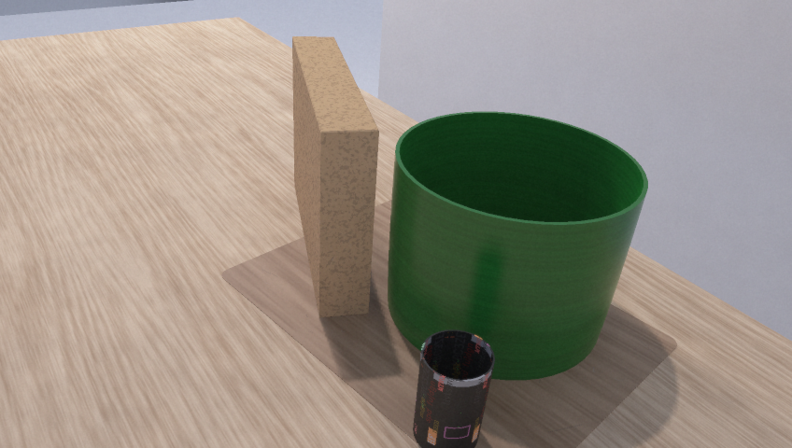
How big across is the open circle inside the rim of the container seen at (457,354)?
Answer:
roughly 1.6 inches
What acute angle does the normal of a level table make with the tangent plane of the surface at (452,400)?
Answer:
roughly 1 deg
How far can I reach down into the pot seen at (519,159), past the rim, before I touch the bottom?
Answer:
roughly 5.0 inches
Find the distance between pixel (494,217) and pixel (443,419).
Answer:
roughly 4.8 inches
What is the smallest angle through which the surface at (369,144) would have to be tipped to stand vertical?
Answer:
roughly 0 deg
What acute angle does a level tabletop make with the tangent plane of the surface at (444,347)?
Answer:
roughly 90 deg
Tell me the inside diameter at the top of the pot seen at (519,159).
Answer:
roughly 6.7 inches
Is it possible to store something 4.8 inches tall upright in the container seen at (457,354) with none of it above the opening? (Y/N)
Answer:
N
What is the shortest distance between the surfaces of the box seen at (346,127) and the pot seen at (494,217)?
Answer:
roughly 0.6 inches
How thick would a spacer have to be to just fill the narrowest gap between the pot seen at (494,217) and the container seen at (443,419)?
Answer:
roughly 1.3 inches
